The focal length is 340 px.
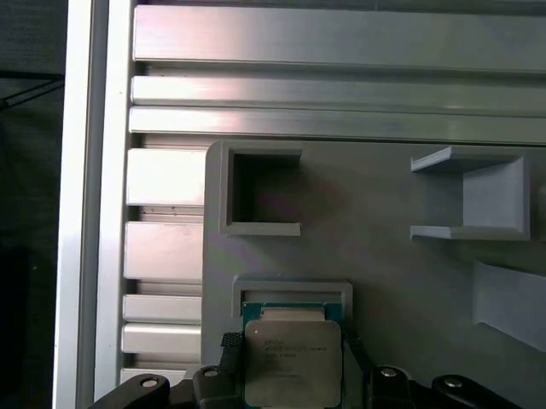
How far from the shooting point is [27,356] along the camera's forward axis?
3.328 feet

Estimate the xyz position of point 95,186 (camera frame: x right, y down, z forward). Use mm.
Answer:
(-97, -12, 186)

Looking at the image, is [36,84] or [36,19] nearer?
[36,84]

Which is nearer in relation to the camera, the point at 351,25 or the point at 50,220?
the point at 351,25

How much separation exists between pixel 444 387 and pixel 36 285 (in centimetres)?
121.9

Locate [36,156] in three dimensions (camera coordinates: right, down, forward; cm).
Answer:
(-73.7, -16.2, 105.0)

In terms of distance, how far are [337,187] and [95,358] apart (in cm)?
16.0

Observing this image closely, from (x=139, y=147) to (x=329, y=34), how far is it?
12.2 centimetres

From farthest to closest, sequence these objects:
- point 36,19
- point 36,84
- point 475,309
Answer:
point 36,19 > point 36,84 > point 475,309

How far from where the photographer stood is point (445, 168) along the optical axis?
162 mm

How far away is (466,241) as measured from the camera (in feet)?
0.574

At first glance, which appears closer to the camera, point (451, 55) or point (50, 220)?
point (451, 55)

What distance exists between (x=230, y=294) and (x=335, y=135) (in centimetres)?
10.1

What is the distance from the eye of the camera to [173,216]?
0.612ft

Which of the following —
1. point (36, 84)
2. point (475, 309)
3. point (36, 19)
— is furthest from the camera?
point (36, 19)

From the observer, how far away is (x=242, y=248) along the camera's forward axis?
0.175 meters

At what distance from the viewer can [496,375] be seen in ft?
0.570

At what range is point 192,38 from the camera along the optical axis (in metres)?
0.185

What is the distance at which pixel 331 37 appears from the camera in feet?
0.604

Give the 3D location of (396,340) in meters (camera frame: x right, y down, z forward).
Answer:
(0.065, 0.069, 0.174)

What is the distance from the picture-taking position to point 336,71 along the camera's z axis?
0.186 meters

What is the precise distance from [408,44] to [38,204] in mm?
1176

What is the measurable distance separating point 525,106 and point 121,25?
227 mm
